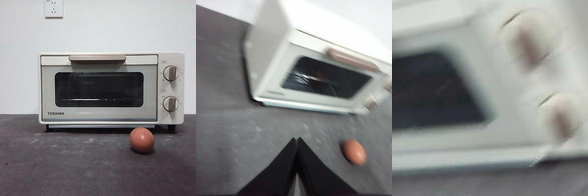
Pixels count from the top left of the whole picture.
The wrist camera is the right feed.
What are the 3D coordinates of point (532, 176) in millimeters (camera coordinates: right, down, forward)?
(41, 76, 426)

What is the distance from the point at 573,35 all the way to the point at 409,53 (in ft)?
0.446

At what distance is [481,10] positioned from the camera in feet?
1.040

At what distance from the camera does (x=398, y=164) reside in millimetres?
485

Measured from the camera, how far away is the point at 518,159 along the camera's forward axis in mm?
416

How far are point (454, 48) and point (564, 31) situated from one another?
9.0 centimetres

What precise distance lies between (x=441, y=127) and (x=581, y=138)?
13.5 cm

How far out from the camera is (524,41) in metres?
0.302

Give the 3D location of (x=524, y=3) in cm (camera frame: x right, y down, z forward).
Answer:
(2.3, -6.2, 30.2)

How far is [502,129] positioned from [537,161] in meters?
0.047

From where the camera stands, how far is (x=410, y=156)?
0.473 m

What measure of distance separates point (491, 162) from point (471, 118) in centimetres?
5.6

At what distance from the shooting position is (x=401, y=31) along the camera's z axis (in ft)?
1.158

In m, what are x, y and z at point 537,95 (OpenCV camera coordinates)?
(0.038, -0.002, 0.353)

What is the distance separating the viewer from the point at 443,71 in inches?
14.64

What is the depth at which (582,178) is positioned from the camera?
39.8 centimetres

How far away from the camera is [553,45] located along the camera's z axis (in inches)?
12.42
